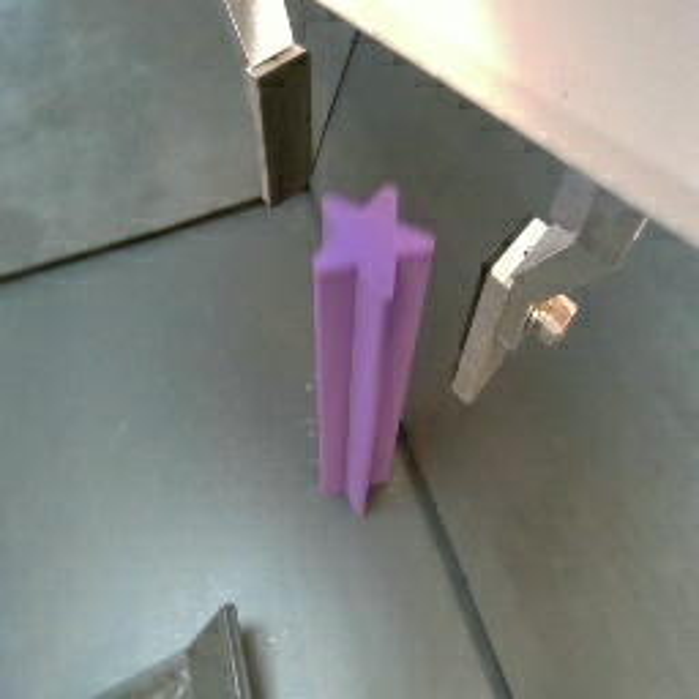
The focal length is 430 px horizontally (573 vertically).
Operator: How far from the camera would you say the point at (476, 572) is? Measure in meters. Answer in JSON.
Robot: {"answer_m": 0.231}
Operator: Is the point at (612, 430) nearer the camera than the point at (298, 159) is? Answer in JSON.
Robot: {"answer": false}
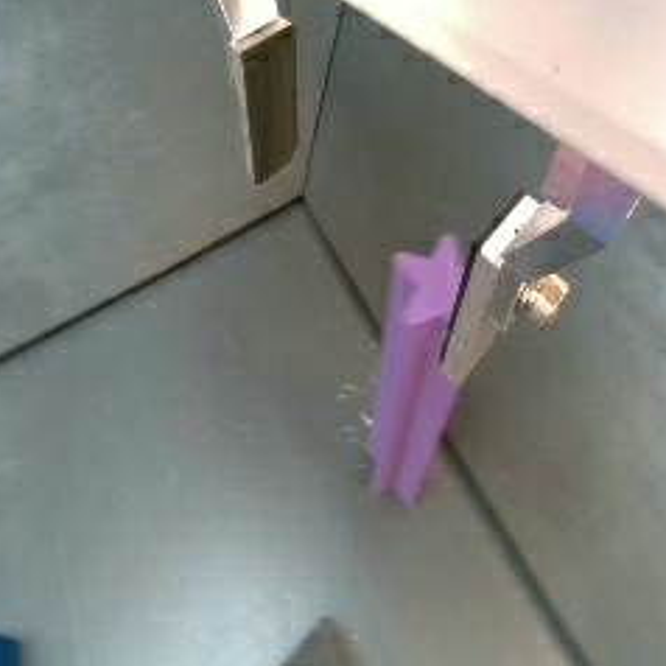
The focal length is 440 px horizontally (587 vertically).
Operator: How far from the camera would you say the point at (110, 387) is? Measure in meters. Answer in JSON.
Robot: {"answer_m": 0.329}
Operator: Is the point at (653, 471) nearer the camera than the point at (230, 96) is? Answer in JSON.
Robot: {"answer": true}
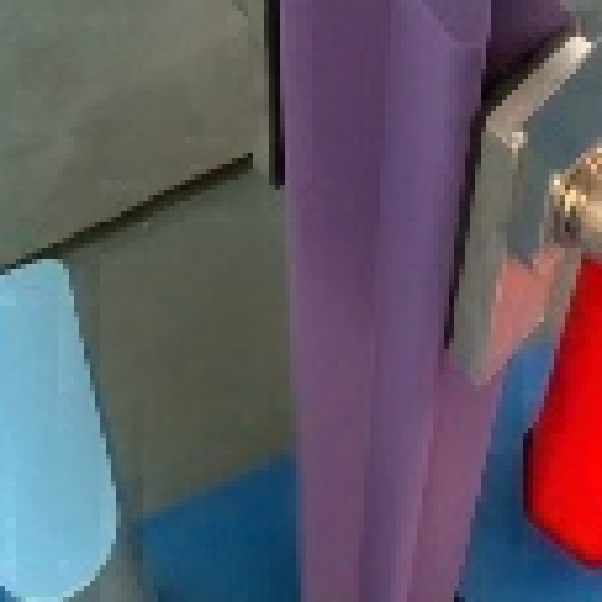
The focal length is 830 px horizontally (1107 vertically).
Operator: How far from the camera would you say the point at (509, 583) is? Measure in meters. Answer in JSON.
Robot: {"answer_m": 0.228}
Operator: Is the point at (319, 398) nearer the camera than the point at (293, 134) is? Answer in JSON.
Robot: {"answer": false}
